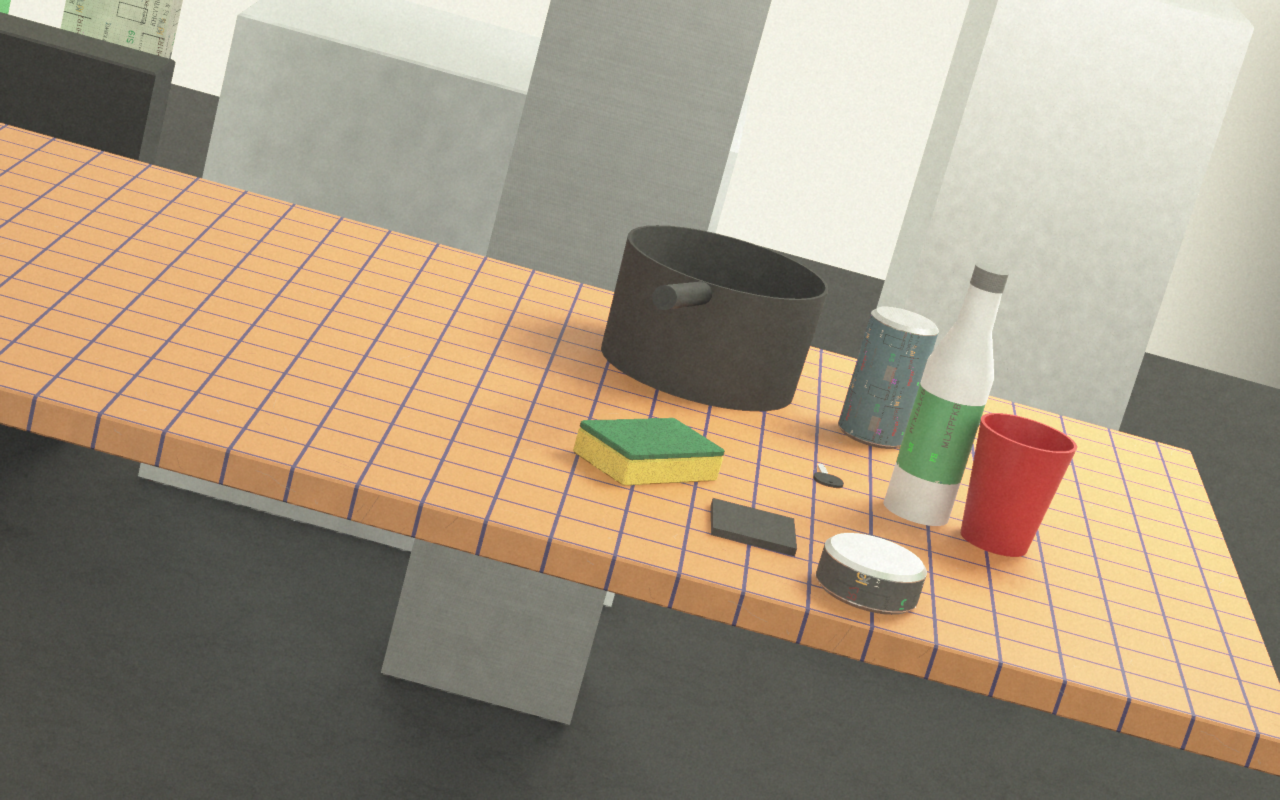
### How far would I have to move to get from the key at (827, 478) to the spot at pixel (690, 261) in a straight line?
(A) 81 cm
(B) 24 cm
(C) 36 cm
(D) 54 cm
C

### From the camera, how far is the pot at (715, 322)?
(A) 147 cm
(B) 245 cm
B

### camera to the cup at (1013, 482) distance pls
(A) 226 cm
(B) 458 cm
A

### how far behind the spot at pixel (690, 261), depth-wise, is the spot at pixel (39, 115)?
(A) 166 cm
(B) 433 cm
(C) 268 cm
A

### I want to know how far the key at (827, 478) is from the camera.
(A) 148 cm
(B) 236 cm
B

